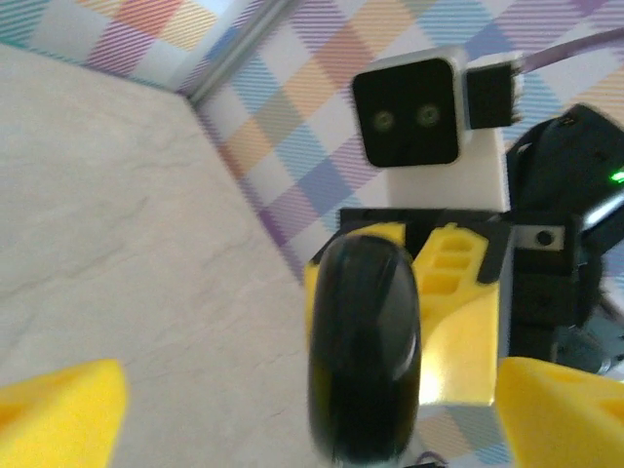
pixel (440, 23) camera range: 64.5 cm.
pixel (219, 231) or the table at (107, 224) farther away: Pixel (219, 231).
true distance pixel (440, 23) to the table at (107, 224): 61.1 cm.
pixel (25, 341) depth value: 32.1 cm.
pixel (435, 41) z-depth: 65.0 cm.
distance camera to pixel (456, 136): 14.8 cm.
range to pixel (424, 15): 65.3 cm.
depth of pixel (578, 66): 57.3 cm.
